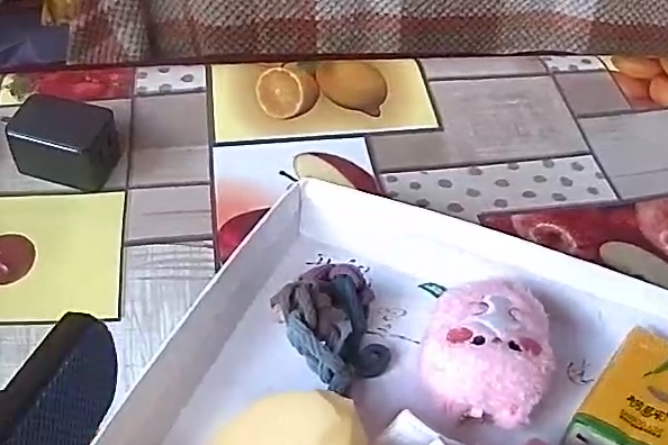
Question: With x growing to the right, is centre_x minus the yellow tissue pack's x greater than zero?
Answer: no

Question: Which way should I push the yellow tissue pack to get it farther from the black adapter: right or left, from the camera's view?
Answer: right

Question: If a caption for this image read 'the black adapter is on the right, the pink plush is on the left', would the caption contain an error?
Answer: yes

